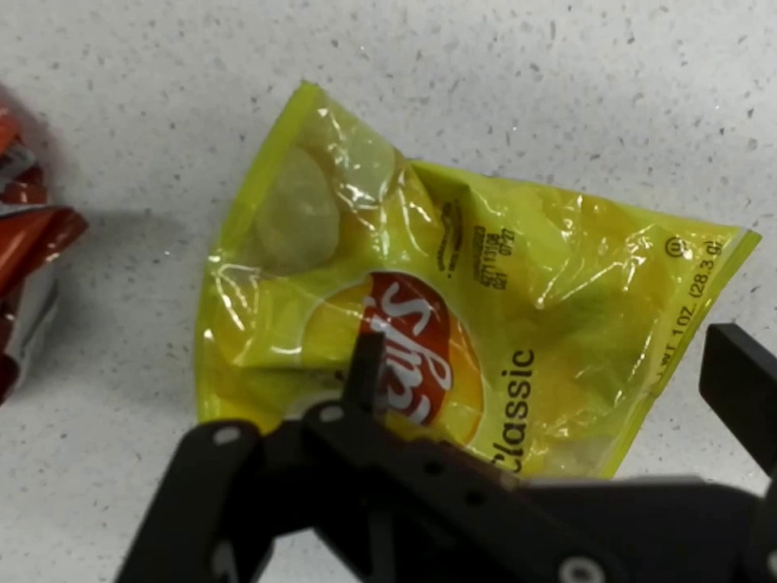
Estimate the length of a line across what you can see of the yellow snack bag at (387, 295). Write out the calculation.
True size: about 14.6 cm
Edges: (219, 239), (662, 387)
Size in pixels = sqrt((662 - 219)^2 + (387 - 239)^2) = 467 px
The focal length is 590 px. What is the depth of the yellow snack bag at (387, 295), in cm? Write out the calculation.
Distance from the camera = focal length * true size / size in pixels = 590 * 14.6 / 467 = 18.4 cm
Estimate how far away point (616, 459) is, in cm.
20.9
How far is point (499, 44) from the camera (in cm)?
17.7
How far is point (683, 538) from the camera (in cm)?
8.2
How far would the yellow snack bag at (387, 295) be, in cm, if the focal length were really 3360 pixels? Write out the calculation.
Distance from the camera = focal length * true size / size in pixels = 3360 * 14.6 / 467 = 105.0 cm
